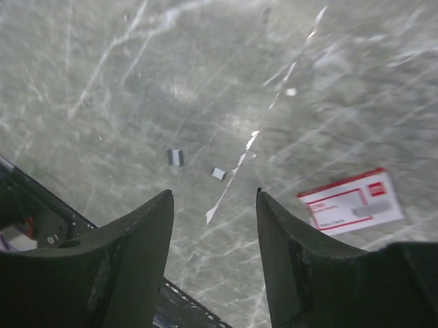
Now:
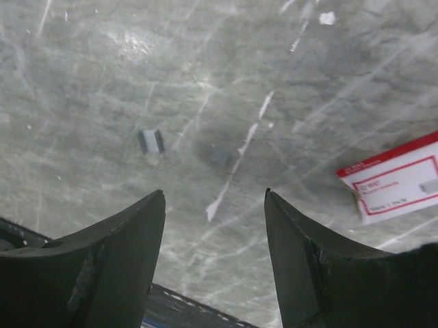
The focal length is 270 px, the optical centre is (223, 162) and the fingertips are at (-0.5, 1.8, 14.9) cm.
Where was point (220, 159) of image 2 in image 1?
[220, 176]
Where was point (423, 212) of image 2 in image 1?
[355, 233]
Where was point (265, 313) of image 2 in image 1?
[243, 316]
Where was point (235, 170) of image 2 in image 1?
[229, 185]
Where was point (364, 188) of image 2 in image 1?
[314, 208]
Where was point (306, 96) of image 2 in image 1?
[278, 138]
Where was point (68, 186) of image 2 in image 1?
[115, 183]
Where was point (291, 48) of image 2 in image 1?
[269, 107]
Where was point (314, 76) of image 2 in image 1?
[283, 126]
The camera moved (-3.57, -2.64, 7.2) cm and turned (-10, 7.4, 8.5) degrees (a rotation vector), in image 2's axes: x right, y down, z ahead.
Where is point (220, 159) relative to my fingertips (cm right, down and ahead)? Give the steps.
Match in image 1: (220, 176)
Lens distortion: small
Corrected for the turn = (220, 176) rotated by (10, -7.4, -8.5) degrees = (183, 132)
Disparity in x = 183 − 220 = -37 px
Pixels from centre = 183 − 223 = -40 px
Depth = (focal length × move right − pixels from centre × move ahead) ÷ disparity = (270 × (-3.57) − (-40) × 7.2) ÷ (-37) = (-963.9 − (-288)) ÷ (-37) = -675.9 ÷ (-37) = 18.3 cm
Right of the camera = (x − centre x) × depth ÷ focal length = (220 − 223) × 18.3 ÷ 270 = -0.2 cm
Down from the camera = (y − centre y) × depth ÷ focal length = (159 − 162) × 18.3 ÷ 270 = -0.2 cm
Offset = (right, down, depth) − fingertips = (-0.2, -0.2, 18.3) − (-0.5, 1.8, 14.9) = (0.3, -2.0, 3.4) cm
Between the fingers? no
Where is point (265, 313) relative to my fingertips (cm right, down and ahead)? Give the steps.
Match in image 1: (243, 316)
Lens distortion: small
Corrected for the turn = (243, 316) rotated by (10, -7.4, -8.5) degrees = (225, 256)
Disparity in y = 256 − 313 = -57 px
Pixels from centre = 256 − 162 = 94 px
Depth = (focal length × move down − pixels from centre × move ahead) ÷ disparity = (270 × (-2.64) − 94 × 7.2) ÷ (-57) = (-712.8 − 676.8) ÷ (-57) = -1389.6 ÷ (-57) = 24.4 cm
Right of the camera ≈ 3.8 cm
Down from the camera ≈ 13.8 cm
Offset = (right, down, depth) − fingertips = (3.8, 13.8, 24.4) − (-0.5, 1.8, 14.9) = (4.3, 12.0, 9.5) cm
Between the fingers? no
